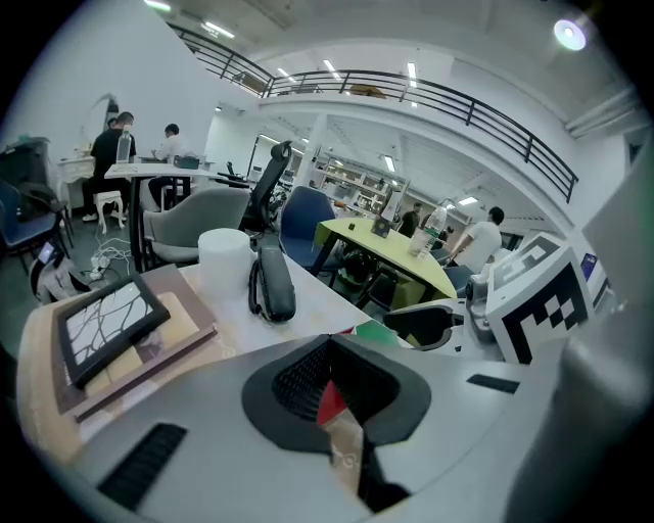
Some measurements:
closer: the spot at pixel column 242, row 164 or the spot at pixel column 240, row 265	The spot at pixel column 240, row 265.
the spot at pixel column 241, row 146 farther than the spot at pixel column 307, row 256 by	2.8 m.
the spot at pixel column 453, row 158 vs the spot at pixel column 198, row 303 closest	The spot at pixel column 198, row 303.
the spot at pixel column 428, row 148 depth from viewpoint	2.4 m.
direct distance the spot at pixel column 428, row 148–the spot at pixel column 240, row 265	3.8 m.
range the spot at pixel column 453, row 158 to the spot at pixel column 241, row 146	5.6 m.
